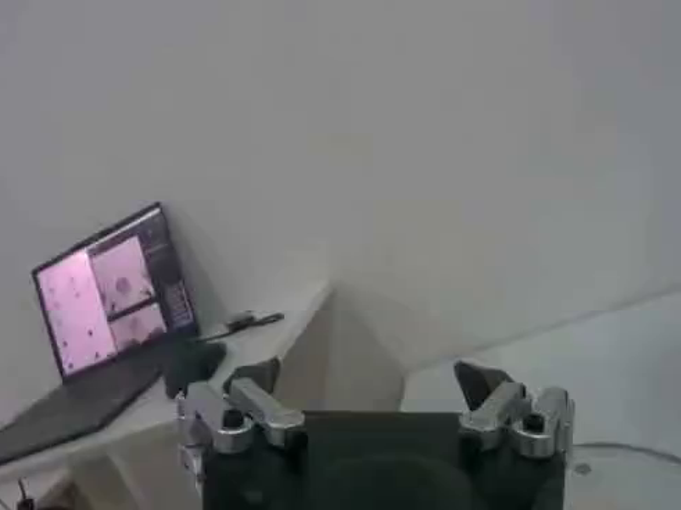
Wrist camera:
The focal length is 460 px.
**Question:** Give the depth of pixel [418, 117] relative to the camera. Round it.
**Answer:** roughly 68 centimetres

**Question:** Range to pixel [433, 363]? Round it.
**Answer:** roughly 79 centimetres

**Question:** I'd like to know the distance between pixel [551, 85] and pixel [334, 97]. Round it.
**Answer:** roughly 31 centimetres

**Question:** What is the depth value of pixel [57, 119]? Round it.
**Answer:** roughly 86 centimetres

**Question:** Check whether the distance from the camera to pixel [334, 97] is below 39 centimetres.
**Answer:** no

**Question:** Find which of pixel [551, 85] and pixel [29, 169] lies farther from the camera.
**Answer:** pixel [29, 169]

**Question:** How much distance lies between pixel [29, 169] and pixel [444, 387], point to point? Round it.
**Answer:** roughly 89 centimetres

**Question:** What distance separates pixel [444, 387] from the camera? Round it.
**Answer:** roughly 71 centimetres

